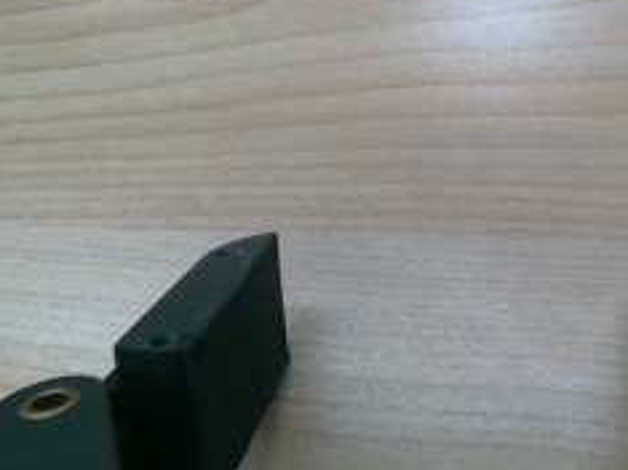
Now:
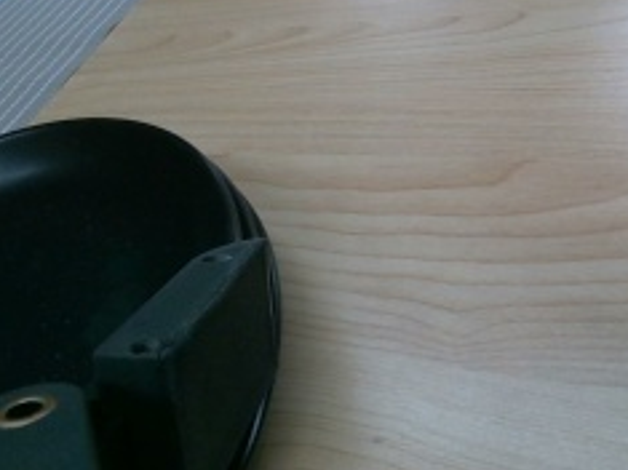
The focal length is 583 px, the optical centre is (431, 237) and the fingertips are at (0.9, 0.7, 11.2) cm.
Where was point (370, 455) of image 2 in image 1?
out of view
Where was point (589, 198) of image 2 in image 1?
[63, 0]
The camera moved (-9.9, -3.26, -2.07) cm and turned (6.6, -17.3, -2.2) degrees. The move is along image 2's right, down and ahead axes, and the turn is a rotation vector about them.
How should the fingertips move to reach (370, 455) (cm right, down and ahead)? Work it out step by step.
In image 1: out of view, so can't triangulate
Depth by eye ≈ 16.5 cm
Right of the camera = (x − centre x) × depth ÷ focal length = (370 − 431) × 16.5 ÷ 583 = -1.7 cm
Down from the camera = (y − centre y) × depth ÷ focal length = (455 − 237) × 16.5 ÷ 583 = 6.2 cm
From the fingertips = (right, down, depth) − fingertips = (-1.7, 6.2, 16.5) − (0.9, 0.7, 11.2) = (-2.6, 5.5, 5.3) cm
Is that point where the fingertips would close? no
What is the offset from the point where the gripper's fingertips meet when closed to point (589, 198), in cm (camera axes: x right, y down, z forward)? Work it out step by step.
In image 1: (63, 0)
Lens distortion: small
With the camera's turn undone = (63, 0) rotated by (-6.6, 17.3, 2.2) degrees = (290, 90)
Shift in x = 290 − 589 = -299 px
Pixels from centre = 290 − 431 = -141 px
Depth = (focal length × move right − pixels from centre × move ahead) ÷ shift = (583 × (-9.9) − (-141) × (-2.07)) ÷ (-299) = (-5771.7 − 291.87) ÷ (-299) = -6063.57 ÷ (-299) = 20.3 cm
Right of the camera = (x − centre x) × depth ÷ focal length = (589 − 431) × 20.3 ÷ 583 = 5.5 cm
Down from the camera = (y − centre y) × depth ÷ focal length = (198 − 237) × 20.3 ÷ 583 = -1.4 cm
From the fingertips = (right, down, depth) − fingertips = (5.5, -1.4, 20.3) − (0.9, 0.7, 11.2) = (4.6, -2.1, 9.1) cm
Is that point where the fingertips would close? no
